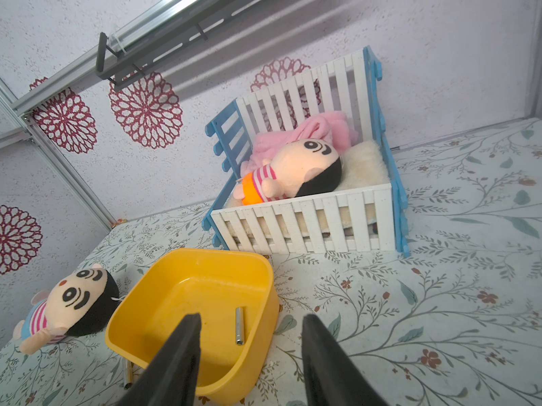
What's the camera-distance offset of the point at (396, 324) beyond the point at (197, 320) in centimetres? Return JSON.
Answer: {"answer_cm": 18.1}
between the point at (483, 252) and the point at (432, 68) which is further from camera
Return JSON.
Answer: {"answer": "point at (432, 68)"}
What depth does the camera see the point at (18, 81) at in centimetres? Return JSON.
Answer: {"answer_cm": 57.0}
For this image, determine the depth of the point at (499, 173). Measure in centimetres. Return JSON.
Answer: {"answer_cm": 38.8}
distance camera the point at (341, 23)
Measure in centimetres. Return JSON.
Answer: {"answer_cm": 46.9}
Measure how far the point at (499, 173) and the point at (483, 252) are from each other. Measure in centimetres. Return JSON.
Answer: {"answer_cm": 16.2}
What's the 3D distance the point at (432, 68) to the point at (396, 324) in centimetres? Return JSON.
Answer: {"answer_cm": 48.1}
